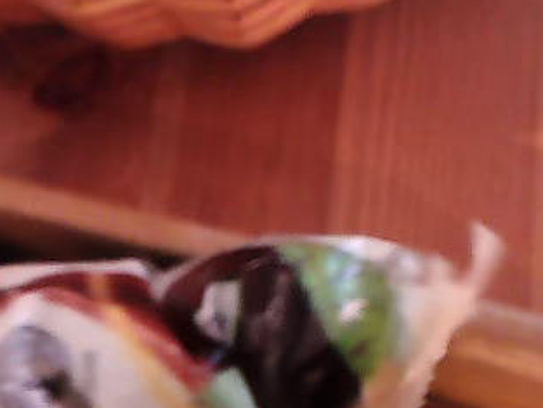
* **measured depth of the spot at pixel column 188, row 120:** 20.0 cm.
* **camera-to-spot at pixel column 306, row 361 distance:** 9.7 cm.
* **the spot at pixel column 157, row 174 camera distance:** 19.5 cm.
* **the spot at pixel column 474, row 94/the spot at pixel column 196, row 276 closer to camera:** The spot at pixel column 196, row 276.
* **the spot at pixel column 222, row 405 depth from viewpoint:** 8.4 cm.
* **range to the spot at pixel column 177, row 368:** 8.4 cm.
